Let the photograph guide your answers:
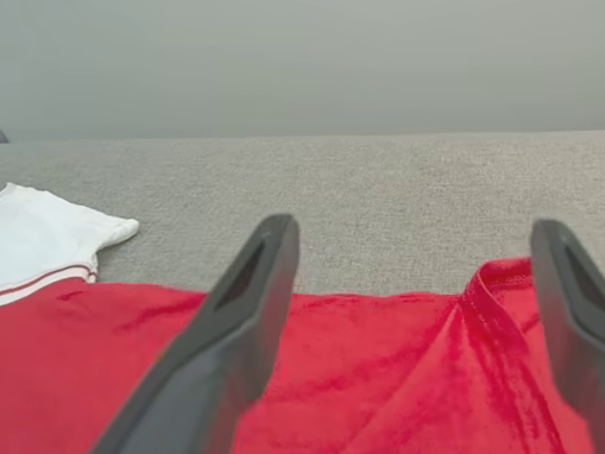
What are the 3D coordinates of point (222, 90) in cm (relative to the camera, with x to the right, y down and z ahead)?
(-8.8, -15.2, 66.3)

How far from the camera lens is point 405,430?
9.00 inches

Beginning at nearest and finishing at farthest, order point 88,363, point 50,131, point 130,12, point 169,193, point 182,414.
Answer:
point 182,414
point 88,363
point 169,193
point 130,12
point 50,131

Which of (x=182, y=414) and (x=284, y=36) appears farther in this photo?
(x=284, y=36)

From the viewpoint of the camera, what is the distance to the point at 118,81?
707 millimetres

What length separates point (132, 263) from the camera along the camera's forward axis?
0.346 meters

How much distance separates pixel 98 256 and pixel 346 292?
0.504 feet

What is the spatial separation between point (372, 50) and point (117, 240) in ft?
1.058

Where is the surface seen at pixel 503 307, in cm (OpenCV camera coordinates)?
(9.1, 3.7, 25.7)

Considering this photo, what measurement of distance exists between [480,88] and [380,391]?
39.1 cm

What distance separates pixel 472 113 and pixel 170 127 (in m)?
0.365

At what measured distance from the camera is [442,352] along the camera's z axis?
249mm

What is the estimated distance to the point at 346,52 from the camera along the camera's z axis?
1.885 ft

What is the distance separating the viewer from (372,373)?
25.4 cm

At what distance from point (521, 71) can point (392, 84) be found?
0.129 meters

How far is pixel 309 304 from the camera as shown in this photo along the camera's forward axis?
28.5 centimetres

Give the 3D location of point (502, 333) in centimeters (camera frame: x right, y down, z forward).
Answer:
(8.5, 4.6, 24.4)

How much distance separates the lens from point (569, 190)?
326mm

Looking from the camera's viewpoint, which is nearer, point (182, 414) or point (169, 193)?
point (182, 414)

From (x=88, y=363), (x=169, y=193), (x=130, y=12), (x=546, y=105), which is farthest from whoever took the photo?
(x=130, y=12)

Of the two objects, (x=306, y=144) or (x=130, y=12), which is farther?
(x=130, y=12)

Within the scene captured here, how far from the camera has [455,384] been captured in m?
0.239

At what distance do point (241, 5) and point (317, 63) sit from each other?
0.094 metres
